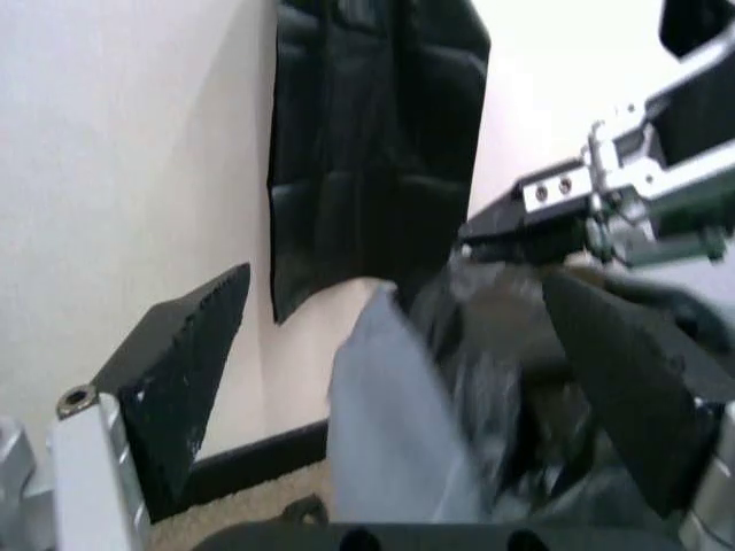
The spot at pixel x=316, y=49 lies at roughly 37.9 cm from the camera.
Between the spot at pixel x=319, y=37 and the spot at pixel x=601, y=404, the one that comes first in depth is the spot at pixel x=601, y=404.
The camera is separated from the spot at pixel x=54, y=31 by 30.6 cm.
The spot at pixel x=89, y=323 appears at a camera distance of 37.0 cm.
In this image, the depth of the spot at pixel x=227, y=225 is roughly 41.9 cm.
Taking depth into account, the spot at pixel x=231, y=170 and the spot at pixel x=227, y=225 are 4.7 cm apart.
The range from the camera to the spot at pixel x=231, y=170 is 40.7 cm.
